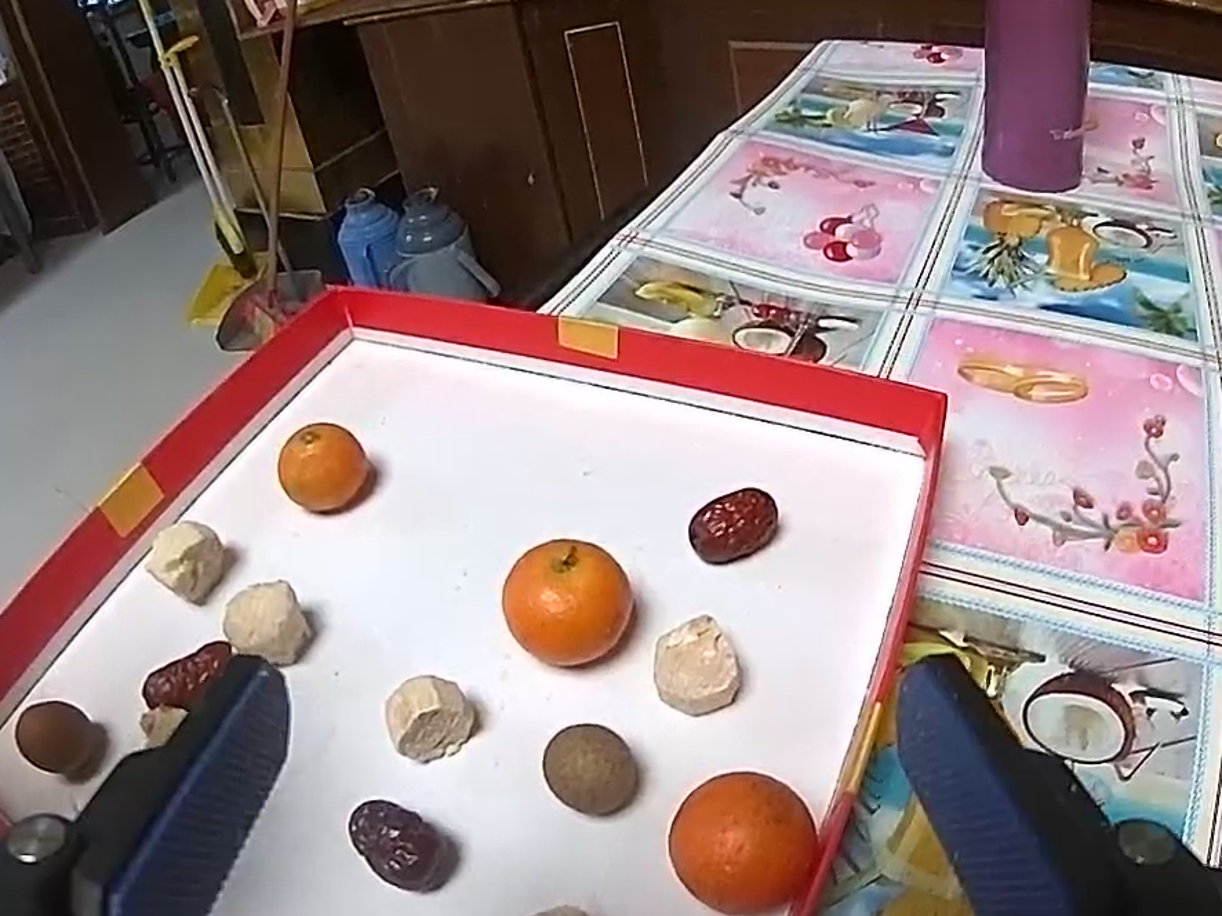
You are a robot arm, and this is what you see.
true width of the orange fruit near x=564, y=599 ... 3.5cm.
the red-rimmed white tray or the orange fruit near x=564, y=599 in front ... The orange fruit.
